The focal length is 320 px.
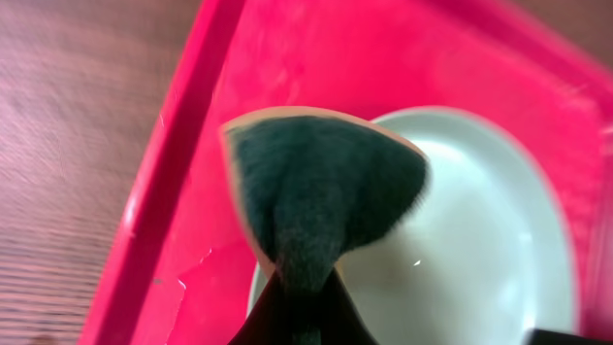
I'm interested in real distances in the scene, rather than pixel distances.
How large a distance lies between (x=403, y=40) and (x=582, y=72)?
5.40 inches

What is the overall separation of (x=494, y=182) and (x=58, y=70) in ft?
0.703

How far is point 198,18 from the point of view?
0.435 ft

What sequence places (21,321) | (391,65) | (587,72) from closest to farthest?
1. (21,321)
2. (391,65)
3. (587,72)

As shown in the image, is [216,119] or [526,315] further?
[526,315]

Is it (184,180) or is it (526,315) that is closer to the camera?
(184,180)

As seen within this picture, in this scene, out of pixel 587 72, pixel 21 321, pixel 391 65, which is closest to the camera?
pixel 21 321

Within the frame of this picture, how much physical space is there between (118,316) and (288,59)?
0.129m

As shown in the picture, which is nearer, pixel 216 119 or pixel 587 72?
pixel 216 119

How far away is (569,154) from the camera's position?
218 millimetres

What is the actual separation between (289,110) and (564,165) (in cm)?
19.9

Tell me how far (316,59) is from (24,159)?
127mm

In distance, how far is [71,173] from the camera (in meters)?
0.119

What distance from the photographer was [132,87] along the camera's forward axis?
0.129 metres

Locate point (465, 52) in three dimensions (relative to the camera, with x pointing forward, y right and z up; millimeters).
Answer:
(189, 96, 72)

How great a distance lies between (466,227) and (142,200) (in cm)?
16.1

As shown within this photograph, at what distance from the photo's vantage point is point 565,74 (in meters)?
0.211

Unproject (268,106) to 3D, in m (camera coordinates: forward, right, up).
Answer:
(0.145, -0.018, 0.030)

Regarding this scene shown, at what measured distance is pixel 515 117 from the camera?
20.1 centimetres

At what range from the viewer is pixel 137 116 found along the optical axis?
0.421 ft

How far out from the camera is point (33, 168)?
0.378 feet

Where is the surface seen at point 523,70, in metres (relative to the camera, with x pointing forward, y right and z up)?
(0.206, 0.143, 0.067)

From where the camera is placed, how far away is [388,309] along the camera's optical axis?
0.490 ft
